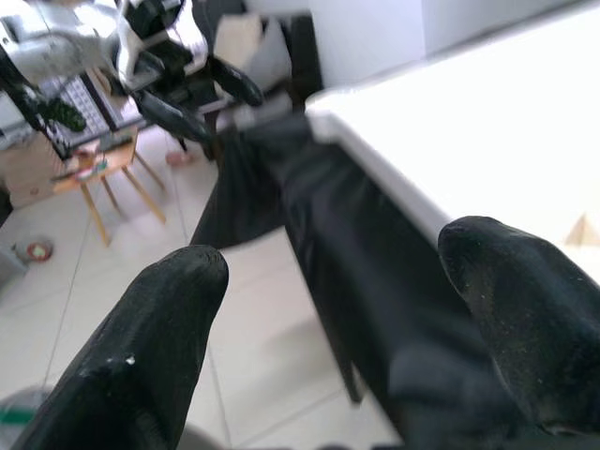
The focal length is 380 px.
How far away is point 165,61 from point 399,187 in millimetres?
216

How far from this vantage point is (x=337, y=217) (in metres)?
0.325

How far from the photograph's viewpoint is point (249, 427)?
0.881m

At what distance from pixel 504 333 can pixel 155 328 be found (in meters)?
0.066

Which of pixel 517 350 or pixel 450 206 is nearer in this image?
pixel 517 350

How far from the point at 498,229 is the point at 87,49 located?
384 mm

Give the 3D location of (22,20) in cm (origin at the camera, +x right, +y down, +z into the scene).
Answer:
(-23.9, -17.1, 32.6)

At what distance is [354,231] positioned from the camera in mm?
303

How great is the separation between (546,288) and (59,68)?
41.8 centimetres

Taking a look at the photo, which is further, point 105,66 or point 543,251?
point 105,66

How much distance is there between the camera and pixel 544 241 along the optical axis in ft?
0.251

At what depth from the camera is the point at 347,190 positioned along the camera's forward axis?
356 millimetres

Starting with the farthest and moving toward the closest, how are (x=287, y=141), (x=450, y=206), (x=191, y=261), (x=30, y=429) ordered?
1. (x=287, y=141)
2. (x=450, y=206)
3. (x=191, y=261)
4. (x=30, y=429)

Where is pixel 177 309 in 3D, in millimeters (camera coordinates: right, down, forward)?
(-24, 17, 73)

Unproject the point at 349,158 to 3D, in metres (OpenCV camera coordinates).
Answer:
(0.051, -0.066, 0.407)

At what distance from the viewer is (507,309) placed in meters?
0.074

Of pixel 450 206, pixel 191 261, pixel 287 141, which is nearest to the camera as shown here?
pixel 191 261

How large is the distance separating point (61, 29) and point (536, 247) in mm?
408

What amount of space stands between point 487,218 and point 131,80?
290 mm

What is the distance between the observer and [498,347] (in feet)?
0.256

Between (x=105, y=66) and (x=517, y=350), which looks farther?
(x=105, y=66)

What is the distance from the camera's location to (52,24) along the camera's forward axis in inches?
13.11

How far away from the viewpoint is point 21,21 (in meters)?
0.326
